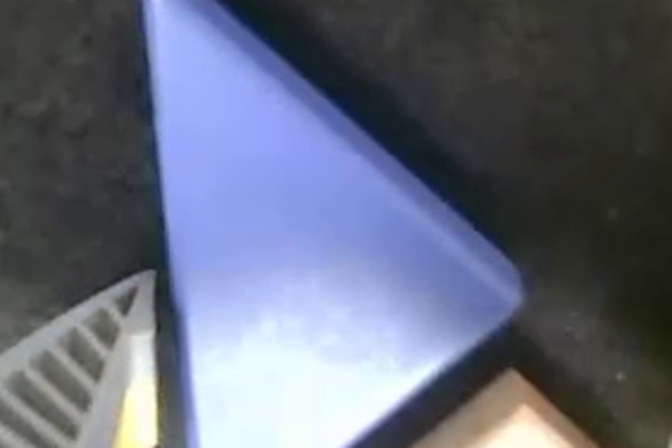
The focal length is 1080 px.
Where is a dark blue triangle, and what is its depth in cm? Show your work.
Position in the image: (332, 284)
Edges: (171, 259), (472, 229)
Span in the image = √((472 - 171)² + (259 - 229)²) = 302 px
Actual span ≈ 2.9 cm
Depth = focal length × actual span / span in the image = 1080 × 2.9 / 302 = 10.4 cm
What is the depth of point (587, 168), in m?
0.102
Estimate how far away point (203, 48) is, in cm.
9.6
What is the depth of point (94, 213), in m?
0.108
